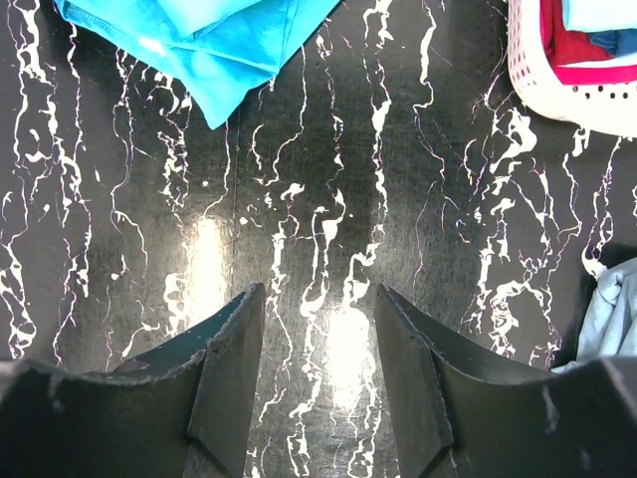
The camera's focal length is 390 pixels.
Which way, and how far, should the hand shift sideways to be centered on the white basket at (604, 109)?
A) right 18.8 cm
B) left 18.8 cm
A
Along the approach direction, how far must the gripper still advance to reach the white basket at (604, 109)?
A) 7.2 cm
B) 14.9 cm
B
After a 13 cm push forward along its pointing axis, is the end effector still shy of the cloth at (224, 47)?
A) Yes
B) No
A
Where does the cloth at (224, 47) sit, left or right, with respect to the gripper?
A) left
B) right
A
